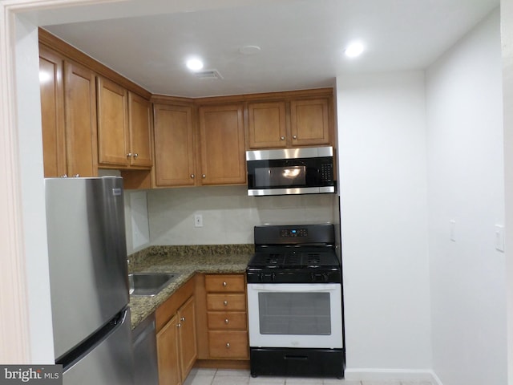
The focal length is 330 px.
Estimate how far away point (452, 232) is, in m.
2.031
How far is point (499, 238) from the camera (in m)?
1.529
